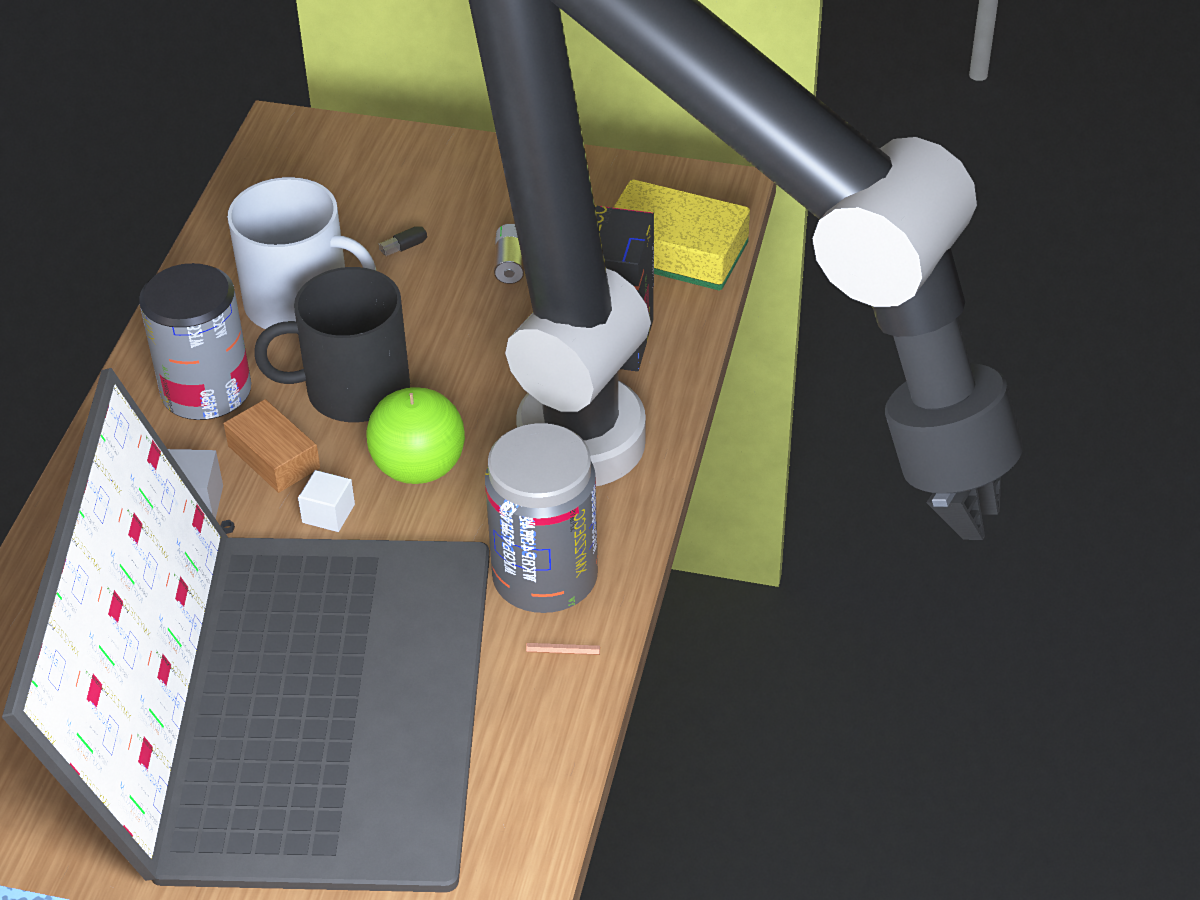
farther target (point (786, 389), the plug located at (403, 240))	Point (786, 389)
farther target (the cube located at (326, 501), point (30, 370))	Point (30, 370)
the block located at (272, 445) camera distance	166 centimetres
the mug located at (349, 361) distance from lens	167 centimetres
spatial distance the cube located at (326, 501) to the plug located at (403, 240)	33 centimetres
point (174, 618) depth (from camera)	151 centimetres
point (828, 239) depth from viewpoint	137 centimetres
